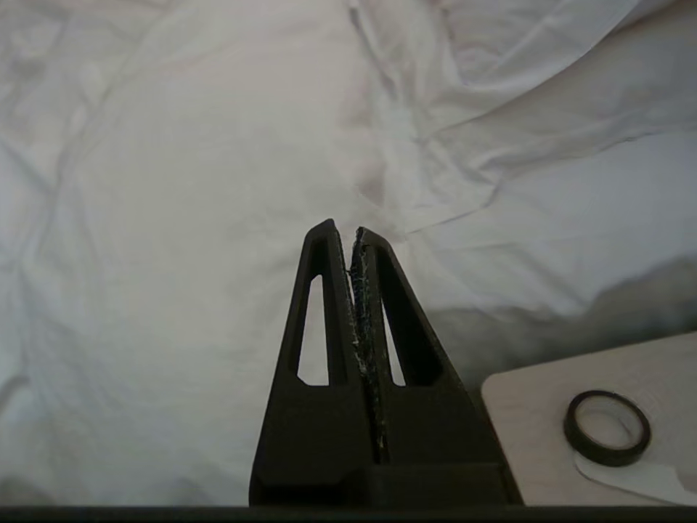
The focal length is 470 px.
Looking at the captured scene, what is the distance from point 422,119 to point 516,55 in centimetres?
10.3

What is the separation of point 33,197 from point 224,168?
0.245 m

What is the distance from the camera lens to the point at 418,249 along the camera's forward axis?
445mm

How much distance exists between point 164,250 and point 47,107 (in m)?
0.389

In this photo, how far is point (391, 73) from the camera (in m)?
0.599

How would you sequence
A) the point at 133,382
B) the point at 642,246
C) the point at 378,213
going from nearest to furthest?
1. the point at 133,382
2. the point at 378,213
3. the point at 642,246

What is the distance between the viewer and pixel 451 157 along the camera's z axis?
469 millimetres

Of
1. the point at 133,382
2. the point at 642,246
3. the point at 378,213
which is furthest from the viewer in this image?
the point at 642,246

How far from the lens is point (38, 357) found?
0.365m

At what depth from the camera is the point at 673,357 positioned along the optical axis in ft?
1.369

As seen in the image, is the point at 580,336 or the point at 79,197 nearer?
the point at 79,197

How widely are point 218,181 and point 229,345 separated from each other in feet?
0.469

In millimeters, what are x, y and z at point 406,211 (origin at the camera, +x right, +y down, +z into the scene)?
(55, -49, 462)

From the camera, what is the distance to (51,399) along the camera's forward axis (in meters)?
0.360

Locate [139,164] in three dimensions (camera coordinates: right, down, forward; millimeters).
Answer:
(-189, -88, 413)

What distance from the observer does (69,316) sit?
364 millimetres

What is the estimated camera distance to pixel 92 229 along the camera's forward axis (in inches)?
15.34

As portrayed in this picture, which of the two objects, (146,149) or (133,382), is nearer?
(133,382)

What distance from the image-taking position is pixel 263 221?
15.05 inches

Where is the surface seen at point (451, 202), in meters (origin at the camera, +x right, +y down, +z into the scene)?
(0.098, -0.056, 0.459)

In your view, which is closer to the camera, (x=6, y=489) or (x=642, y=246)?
(x=6, y=489)

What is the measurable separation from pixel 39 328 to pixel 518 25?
0.486 metres
